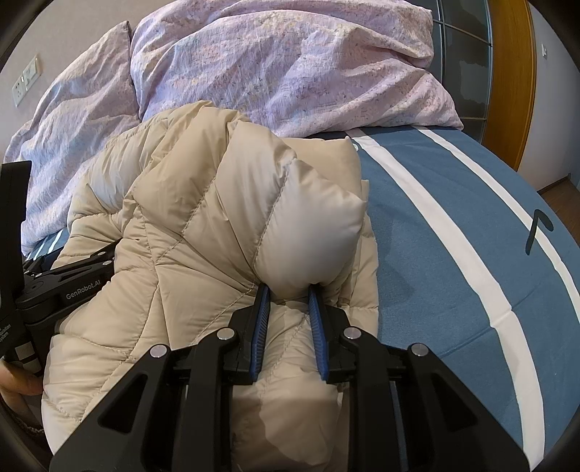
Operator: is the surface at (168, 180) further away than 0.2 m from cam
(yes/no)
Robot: no
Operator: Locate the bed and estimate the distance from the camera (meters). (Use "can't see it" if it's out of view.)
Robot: (453, 254), 0.142 m
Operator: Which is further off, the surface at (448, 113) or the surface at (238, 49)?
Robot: the surface at (448, 113)
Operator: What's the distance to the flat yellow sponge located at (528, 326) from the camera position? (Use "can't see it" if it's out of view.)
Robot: can't see it
